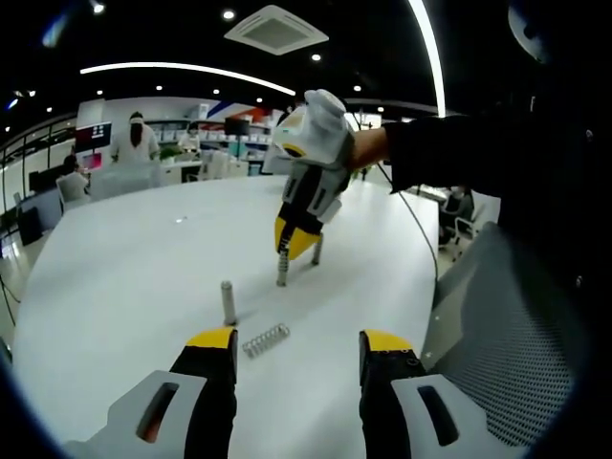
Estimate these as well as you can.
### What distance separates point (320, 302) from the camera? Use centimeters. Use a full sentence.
The depth of point (320, 302) is 26.6 centimeters.

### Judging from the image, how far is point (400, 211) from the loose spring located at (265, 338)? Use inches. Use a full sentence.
The segment joining point (400, 211) and the loose spring located at (265, 338) has a length of 35.2 inches.

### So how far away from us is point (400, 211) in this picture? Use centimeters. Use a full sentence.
Seen from the camera, point (400, 211) lies at a depth of 89.5 centimeters.

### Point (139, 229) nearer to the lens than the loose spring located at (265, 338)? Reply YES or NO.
NO

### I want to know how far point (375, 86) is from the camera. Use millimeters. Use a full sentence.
The camera sees point (375, 86) at a depth of 3330 millimeters.

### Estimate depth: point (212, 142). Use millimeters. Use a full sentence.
The range from the camera to point (212, 142) is 3823 millimeters.

